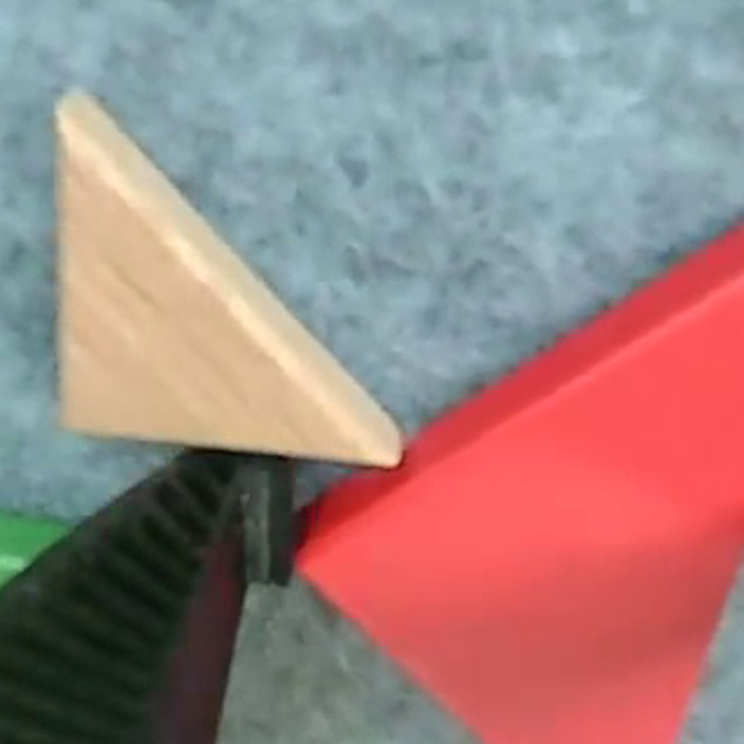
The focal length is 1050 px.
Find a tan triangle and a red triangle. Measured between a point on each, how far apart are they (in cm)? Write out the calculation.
Tan triangle: pixel (180, 351), depth ≈ 10.2 cm
Red triangle: pixel (544, 560), depth ≈ 11.3 cm
Difference in the image plane ≈ 4.4 cm
Depth difference = 11.3 − 10.2 = 1.1 cm
Straight-line distance = √(difference in the image plane² + depth difference²) = √(4.4² + 1.1²) = 4.5 cm
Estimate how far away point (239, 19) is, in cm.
9.7
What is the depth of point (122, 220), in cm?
9.7
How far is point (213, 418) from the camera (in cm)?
10.5
